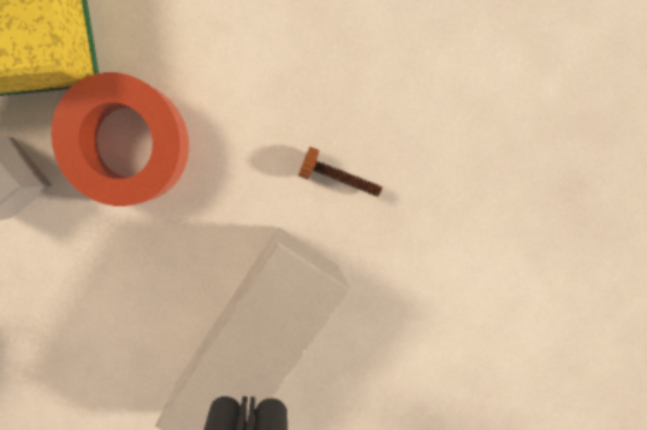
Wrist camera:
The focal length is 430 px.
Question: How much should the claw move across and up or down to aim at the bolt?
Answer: 3.7 cm right, 8.3 cm up.

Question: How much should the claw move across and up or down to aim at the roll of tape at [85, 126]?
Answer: 7.4 cm left, 10.4 cm up.

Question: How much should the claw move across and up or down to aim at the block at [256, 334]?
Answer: 0.2 cm right, 1.9 cm up.

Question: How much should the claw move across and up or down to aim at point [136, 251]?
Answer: 6.1 cm left, 4.5 cm up.

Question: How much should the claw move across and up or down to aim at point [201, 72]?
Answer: 2.5 cm left, 12.8 cm up.

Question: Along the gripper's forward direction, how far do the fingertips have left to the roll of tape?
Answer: Approximately 5.5 cm.

